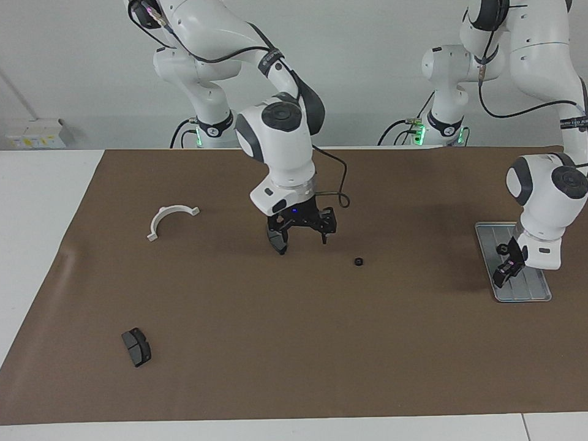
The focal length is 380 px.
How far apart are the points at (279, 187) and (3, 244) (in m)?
0.84
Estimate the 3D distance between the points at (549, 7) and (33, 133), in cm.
219.1
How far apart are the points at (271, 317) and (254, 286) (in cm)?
9.6
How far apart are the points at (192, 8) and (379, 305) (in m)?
0.74
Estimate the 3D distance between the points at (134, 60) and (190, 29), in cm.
115.9
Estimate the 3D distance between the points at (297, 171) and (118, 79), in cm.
146.9
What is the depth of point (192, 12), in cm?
68.1
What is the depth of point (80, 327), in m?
0.88
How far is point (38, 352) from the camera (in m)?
0.84
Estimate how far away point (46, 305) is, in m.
0.91
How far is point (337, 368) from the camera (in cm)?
83.7
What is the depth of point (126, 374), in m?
0.82
